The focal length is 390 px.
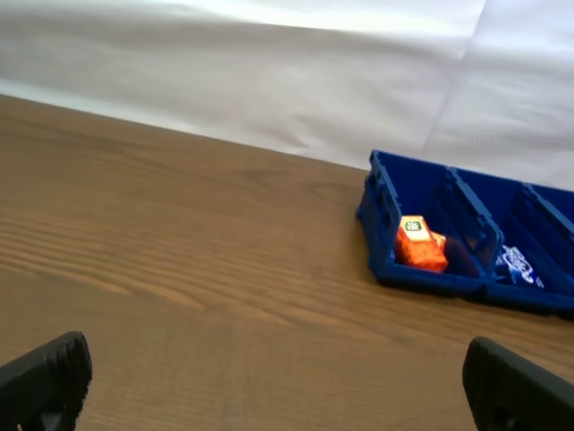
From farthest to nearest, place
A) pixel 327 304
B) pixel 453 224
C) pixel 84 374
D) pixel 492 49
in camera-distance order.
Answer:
pixel 492 49 → pixel 453 224 → pixel 327 304 → pixel 84 374

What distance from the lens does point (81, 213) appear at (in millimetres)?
388

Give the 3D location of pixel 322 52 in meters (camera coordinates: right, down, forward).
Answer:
(0.048, -0.224, 0.533)

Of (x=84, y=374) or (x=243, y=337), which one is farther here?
(x=243, y=337)

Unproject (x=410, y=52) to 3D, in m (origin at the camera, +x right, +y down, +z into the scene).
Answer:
(0.165, -0.218, 0.525)

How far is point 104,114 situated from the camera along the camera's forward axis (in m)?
0.602

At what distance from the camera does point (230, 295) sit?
338mm

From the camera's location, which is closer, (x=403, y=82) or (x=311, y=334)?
(x=311, y=334)

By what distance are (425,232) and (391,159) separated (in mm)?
112

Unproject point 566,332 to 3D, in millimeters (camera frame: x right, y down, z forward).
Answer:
(274, 115, 390)

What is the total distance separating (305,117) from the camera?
583mm

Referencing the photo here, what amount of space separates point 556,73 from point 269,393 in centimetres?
55.6

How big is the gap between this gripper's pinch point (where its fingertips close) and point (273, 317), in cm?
23.6

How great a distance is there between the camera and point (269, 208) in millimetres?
471

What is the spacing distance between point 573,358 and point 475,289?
0.103m

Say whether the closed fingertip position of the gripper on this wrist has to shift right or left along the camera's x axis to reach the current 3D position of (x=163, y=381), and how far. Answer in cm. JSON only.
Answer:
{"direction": "left", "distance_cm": 8.0}

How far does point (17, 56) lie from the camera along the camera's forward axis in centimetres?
56.4

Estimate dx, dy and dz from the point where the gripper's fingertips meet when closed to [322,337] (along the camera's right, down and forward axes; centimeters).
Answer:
(3.3, 6.4, 22.4)

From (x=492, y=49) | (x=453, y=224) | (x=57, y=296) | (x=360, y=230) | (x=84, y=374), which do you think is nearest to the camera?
(x=84, y=374)

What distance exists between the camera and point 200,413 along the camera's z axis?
245 mm

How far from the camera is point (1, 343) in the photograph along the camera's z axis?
0.254 m

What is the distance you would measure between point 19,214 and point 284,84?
37.3cm

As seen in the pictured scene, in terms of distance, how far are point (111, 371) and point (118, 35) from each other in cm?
47.8

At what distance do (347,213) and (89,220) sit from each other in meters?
0.302

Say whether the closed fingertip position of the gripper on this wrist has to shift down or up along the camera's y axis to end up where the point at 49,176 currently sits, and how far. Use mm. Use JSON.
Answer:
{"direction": "up", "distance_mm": 81}

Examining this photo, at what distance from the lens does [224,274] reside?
357 mm

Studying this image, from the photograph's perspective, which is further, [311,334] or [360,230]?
[360,230]
